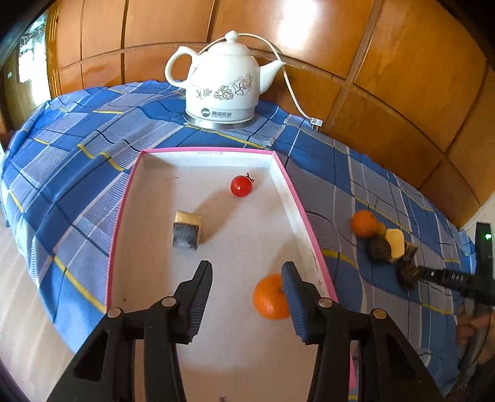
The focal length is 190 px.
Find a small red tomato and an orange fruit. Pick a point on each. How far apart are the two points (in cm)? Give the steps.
Small red tomato: pixel (241, 186), depth ≈ 21.5 cm
Orange fruit: pixel (269, 297), depth ≈ 13.2 cm
Difference in the image plane ≈ 9.7 cm
Depth difference = 21.5 − 13.2 = 8.3 cm
Total distance = √(difference in the image plane² + depth difference²) = √(9.7² + 8.3²) = 12.8 cm
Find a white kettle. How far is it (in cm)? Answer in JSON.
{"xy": [224, 85], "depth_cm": 26.6}
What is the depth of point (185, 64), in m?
0.417
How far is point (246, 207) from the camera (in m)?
0.222
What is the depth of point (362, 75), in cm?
30.0
